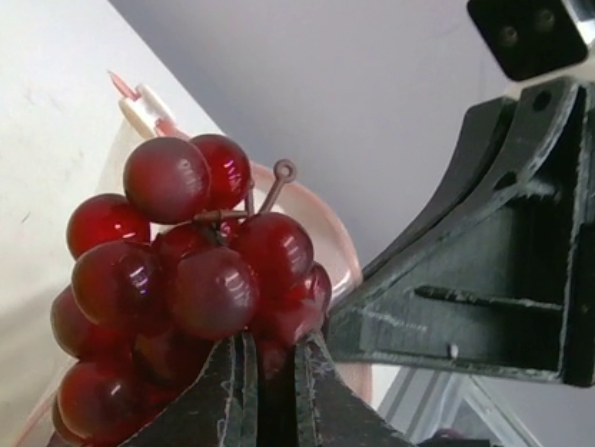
Operator: is the spot at pixel (402, 129) closer than 32 centimetres to the camera
Format: JSON
Robot: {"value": false}
Operator: Tell me how far it is between the spot at pixel (372, 108) and the spot at pixel (0, 136). (Unit: cm) Format: JSON
Robot: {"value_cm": 37.8}
Operator: Camera distance of the spot at pixel (415, 89), in cm? Format: JSON
Robot: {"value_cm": 67.0}
Operator: What's the z-distance of the spot at pixel (321, 288) from the camera, in cm? Format: JSON
Robot: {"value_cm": 15.0}
Operator: The spot at pixel (402, 129) from the spot at pixel (551, 324), distance, in cm? Format: JSON
Robot: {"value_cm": 50.9}
Operator: depth from camera for the spot at pixel (466, 139)
(Unit: cm) Format: JSON
Robot: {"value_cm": 24.0}
